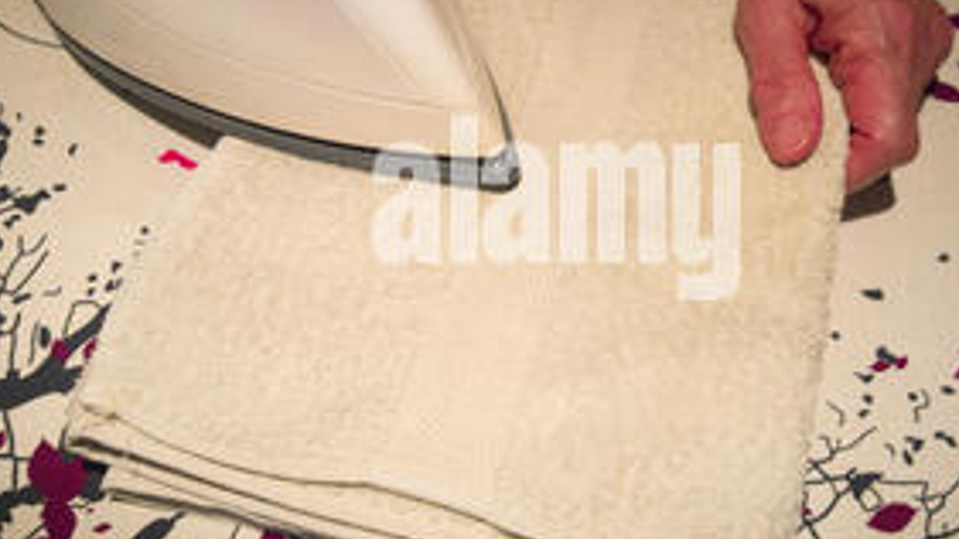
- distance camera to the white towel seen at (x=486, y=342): 13.0 inches.
